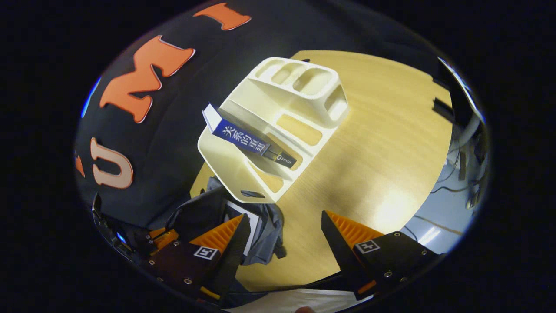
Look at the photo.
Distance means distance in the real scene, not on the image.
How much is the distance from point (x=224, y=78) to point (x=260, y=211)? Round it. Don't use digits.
Fifty-six centimetres.
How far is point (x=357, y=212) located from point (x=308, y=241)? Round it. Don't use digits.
Sixteen centimetres.
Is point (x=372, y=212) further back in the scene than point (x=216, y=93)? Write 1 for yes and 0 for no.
0
